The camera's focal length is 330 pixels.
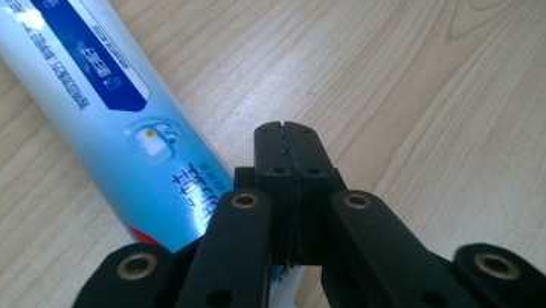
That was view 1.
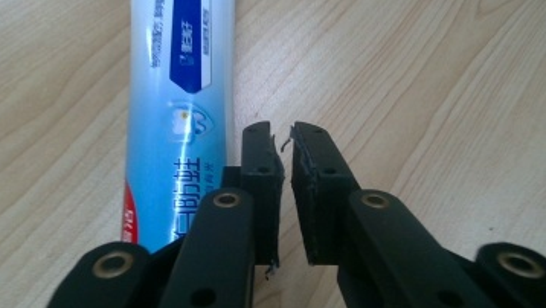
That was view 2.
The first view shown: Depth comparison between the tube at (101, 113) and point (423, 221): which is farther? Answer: Point (423, 221).
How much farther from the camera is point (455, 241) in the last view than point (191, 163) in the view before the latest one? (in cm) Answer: 4.5 cm.
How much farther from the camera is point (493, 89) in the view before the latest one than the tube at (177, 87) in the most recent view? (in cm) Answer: 5.0 cm.
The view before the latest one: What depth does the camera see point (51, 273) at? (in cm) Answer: 11.1 cm.
